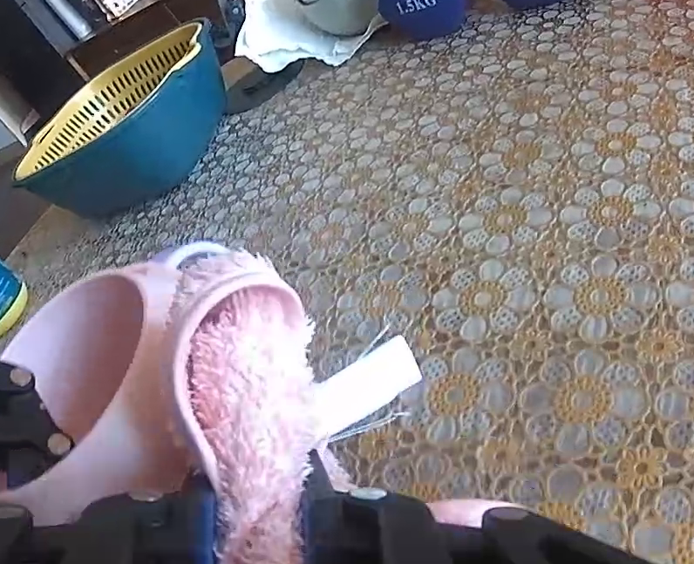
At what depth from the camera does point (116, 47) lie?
2.278 meters

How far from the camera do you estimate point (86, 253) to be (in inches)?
19.20

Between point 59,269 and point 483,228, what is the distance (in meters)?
0.358

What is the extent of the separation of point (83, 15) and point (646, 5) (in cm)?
243.2

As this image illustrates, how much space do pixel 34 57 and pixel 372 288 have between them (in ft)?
8.736

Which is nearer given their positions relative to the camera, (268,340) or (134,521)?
(134,521)

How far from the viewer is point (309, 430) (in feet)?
0.414

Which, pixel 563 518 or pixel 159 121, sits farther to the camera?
pixel 159 121

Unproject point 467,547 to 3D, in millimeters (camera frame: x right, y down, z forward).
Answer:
(18, 37, 86)

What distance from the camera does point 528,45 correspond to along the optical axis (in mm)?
388

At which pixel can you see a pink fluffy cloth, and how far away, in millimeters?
[247, 385], 126 millimeters

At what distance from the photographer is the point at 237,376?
0.127 metres

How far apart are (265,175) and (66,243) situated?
213 millimetres

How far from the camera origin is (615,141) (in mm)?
290

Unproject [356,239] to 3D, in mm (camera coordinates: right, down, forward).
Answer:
(5, -22, 334)

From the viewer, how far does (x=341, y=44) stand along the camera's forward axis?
504 mm

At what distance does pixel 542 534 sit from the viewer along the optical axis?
8.1 cm

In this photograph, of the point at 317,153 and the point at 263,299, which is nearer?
the point at 263,299
